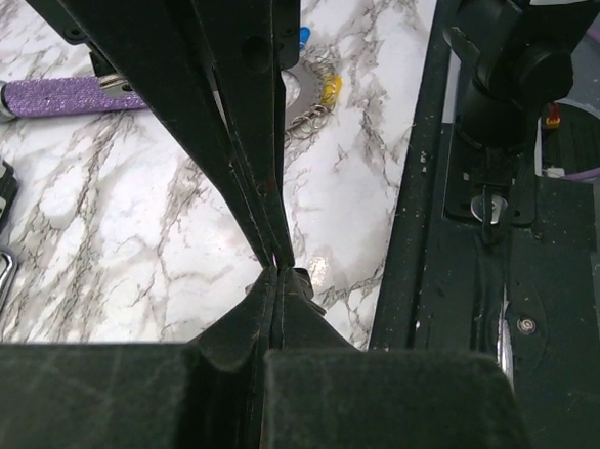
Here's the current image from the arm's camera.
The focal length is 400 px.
From where this photo was taken, how far away is pixel (297, 118)?

Approximately 41.0 cm

Could you check if pixel (563, 398) is closer to the camera than 50 cm? (Y/N)

Y

From this vantage point, how far off is pixel (210, 176)?

Approximately 12.4 cm

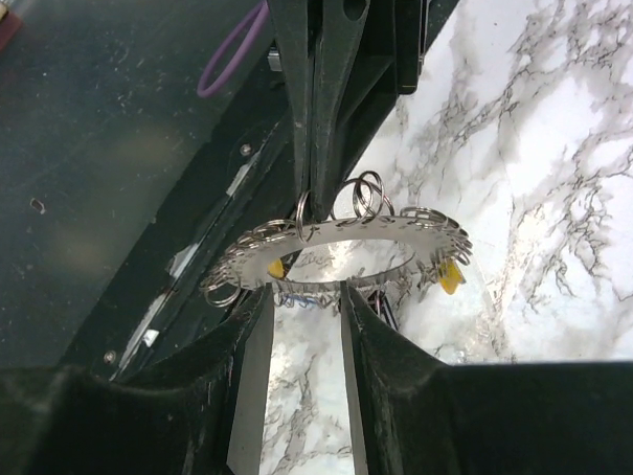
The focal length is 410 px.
From where this photo was taken, how far away is pixel (142, 471)?

Approximately 5.1 cm

Could you check if pixel (613, 160) is closer to the camera than 55 cm? (Y/N)

Y

From this vantage point, how far off is pixel (461, 353)?

Approximately 33.3 cm

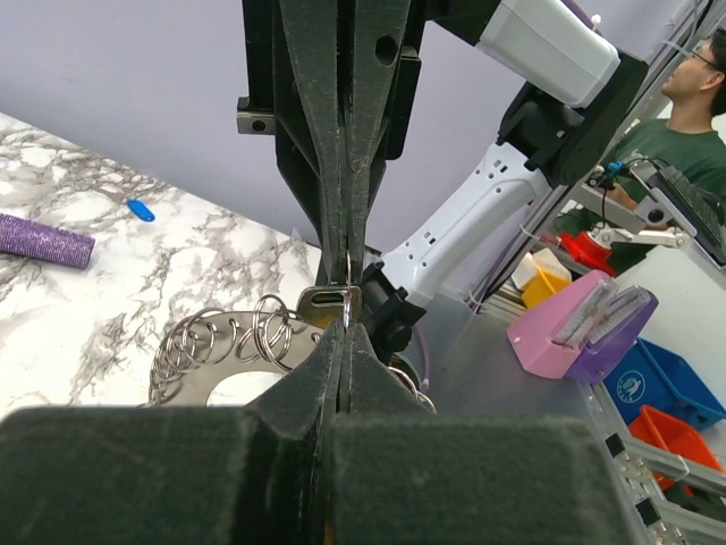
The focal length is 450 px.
From where this photo was taken, how far away is pixel (372, 277)?

Approximately 51.6 cm

Could you check if pixel (2, 335) is closer to the camera than 30 cm? (Y/N)

N

From this vantage point, how far off is pixel (512, 49)?

Approximately 31.6 cm

